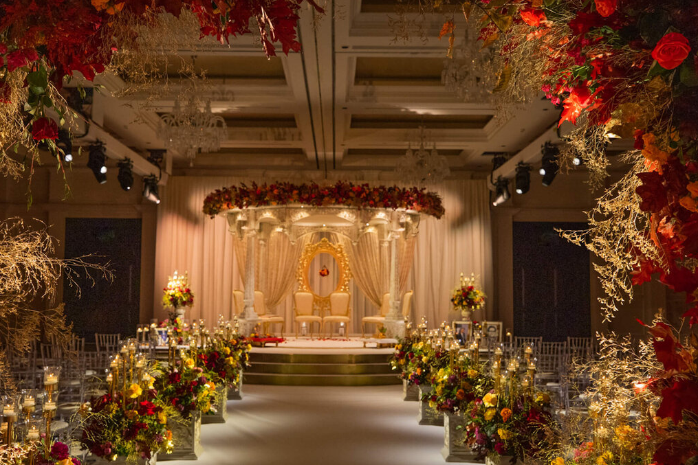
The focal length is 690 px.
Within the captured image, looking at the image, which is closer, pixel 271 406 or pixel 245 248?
pixel 271 406

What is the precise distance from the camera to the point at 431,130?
13.1 meters

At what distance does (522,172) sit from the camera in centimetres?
1337

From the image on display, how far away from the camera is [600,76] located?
1865 millimetres

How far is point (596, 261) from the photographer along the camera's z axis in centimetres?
1657

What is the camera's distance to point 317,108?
11.1 metres

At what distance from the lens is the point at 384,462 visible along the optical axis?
6.15m

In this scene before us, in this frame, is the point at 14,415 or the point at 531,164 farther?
the point at 531,164

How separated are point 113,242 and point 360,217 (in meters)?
6.12

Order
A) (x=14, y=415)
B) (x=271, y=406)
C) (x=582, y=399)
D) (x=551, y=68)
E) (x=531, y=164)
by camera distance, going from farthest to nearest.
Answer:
(x=531, y=164), (x=271, y=406), (x=582, y=399), (x=14, y=415), (x=551, y=68)

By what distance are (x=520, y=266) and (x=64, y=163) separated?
9960mm

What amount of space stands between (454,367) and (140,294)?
10.7 metres

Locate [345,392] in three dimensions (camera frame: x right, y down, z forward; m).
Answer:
(-0.05, 2.45, 10.51)

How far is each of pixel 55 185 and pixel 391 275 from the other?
7.76 meters

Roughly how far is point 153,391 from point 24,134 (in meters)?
3.32

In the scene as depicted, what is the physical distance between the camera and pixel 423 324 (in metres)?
9.68

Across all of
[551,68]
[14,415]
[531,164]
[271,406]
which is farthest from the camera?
[531,164]

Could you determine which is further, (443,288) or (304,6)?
(443,288)

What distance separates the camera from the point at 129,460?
177 inches

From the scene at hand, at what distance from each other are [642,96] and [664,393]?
0.75m

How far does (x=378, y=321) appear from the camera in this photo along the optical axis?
14.2 metres

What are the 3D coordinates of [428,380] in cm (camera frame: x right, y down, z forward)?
(88, 165, 764)

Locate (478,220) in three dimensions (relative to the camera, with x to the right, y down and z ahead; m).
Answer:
(2.98, -0.27, 15.95)
